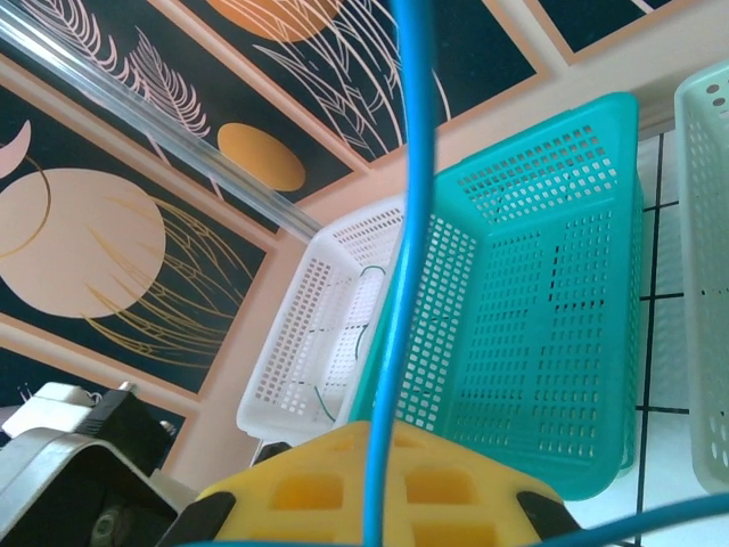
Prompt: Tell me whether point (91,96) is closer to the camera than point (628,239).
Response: No

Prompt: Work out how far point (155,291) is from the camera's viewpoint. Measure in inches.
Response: 31.1 in

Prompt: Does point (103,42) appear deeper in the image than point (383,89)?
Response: Yes

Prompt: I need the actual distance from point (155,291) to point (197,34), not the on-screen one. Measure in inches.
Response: 16.6 in

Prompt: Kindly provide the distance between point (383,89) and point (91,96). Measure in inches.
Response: 20.6 in

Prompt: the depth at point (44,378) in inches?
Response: 26.6 in

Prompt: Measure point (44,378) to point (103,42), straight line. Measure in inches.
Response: 20.7 in

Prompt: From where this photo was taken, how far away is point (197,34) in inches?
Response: 24.4 in

